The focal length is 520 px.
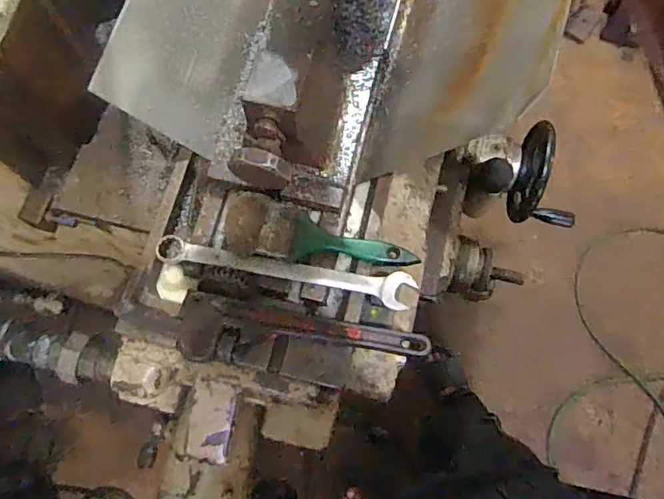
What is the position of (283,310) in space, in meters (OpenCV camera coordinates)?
(-0.052, 0.065, 0.559)

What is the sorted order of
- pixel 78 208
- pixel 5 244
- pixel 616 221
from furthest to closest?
pixel 616 221, pixel 5 244, pixel 78 208

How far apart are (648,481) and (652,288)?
0.573 meters

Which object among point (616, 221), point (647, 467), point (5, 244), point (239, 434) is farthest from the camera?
point (616, 221)

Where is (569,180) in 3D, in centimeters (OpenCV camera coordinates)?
(82.7, -24.0, 182.5)

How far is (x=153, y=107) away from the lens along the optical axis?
0.585 metres

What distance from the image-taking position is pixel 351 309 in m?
0.573

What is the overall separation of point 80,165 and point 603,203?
1.647 meters

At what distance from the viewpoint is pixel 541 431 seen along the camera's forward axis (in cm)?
158.2

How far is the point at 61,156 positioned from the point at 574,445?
1560mm

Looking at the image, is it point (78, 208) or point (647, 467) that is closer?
point (78, 208)

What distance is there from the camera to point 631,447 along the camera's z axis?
1.564 meters

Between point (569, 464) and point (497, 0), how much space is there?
1.461m

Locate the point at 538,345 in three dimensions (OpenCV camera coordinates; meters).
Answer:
(0.645, 0.299, 1.641)

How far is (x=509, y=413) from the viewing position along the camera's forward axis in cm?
158.2

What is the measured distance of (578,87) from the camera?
1.708m

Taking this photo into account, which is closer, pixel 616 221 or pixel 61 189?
pixel 61 189

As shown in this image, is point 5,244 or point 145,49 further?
point 5,244

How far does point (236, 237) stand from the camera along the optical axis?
56.1 cm

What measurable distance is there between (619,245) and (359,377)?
4.535 feet

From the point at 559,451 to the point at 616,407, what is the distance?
0.722ft

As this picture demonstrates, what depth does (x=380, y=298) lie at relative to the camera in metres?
0.567

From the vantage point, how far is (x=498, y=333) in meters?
1.631
